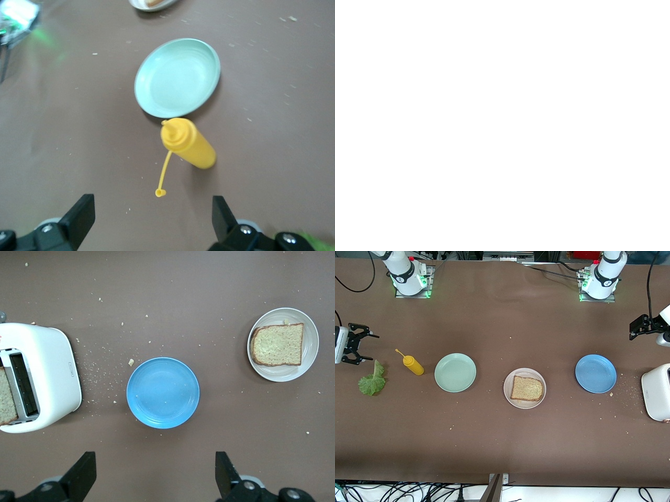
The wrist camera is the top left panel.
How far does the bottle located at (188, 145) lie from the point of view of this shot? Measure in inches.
10.1 in
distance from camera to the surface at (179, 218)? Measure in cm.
36.6 cm
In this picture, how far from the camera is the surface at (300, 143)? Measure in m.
0.326 m
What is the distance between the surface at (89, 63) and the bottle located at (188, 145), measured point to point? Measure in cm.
51.4 cm
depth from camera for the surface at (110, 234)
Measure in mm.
410 mm
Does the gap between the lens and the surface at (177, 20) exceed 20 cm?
Yep
